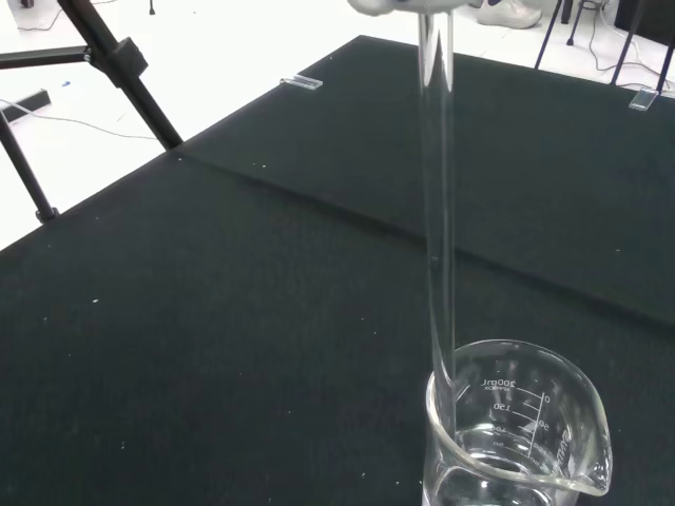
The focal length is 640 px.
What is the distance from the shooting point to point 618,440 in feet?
1.151

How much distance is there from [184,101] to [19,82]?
59.8 cm

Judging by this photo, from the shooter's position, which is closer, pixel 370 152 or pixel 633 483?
pixel 633 483

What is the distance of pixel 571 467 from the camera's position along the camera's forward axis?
26.4 cm

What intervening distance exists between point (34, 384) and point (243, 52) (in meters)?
2.594

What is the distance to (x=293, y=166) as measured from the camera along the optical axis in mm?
581

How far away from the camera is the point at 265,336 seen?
0.418 m

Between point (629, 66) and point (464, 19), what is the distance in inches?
30.99

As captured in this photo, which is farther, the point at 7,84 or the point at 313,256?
the point at 7,84

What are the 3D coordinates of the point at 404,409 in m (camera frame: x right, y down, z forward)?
(0.037, 0.089, 0.370)

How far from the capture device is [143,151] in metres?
2.047

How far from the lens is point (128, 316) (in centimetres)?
43.7

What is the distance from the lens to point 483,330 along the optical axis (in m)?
0.416

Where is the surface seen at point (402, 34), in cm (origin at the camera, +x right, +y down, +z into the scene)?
(27.1, -96.8, 284.3)

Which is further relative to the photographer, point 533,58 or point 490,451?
point 533,58

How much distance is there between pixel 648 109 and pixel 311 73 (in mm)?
356

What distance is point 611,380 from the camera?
382mm
